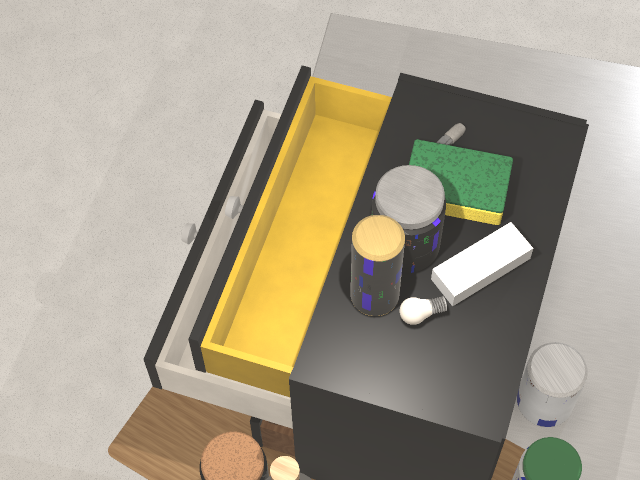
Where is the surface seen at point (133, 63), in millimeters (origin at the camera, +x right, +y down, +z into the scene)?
(-421, -399, 2776)

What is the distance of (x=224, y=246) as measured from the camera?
1.582m

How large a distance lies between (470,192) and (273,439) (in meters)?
0.413

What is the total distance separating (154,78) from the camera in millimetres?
2755

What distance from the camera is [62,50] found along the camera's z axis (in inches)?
110.06

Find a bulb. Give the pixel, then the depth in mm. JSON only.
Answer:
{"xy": [421, 309], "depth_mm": 1304}

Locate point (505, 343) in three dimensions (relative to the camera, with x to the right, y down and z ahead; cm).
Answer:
(19.8, 11.1, 131.2)

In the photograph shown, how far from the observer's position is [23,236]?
8.396 feet

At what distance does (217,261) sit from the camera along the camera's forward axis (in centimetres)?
156.7

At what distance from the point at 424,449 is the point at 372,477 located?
0.157 meters

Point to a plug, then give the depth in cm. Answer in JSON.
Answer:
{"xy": [452, 134], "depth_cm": 142.9}

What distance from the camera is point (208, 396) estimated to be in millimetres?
1476

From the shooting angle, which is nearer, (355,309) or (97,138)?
(355,309)

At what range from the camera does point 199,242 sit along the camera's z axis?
4.938 ft

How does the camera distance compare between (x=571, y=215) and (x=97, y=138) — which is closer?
(x=571, y=215)

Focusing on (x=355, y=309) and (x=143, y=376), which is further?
(x=143, y=376)

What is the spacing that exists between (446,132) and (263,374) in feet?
1.159

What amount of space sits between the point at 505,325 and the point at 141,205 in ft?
4.608

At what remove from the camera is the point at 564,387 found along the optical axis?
1502 mm
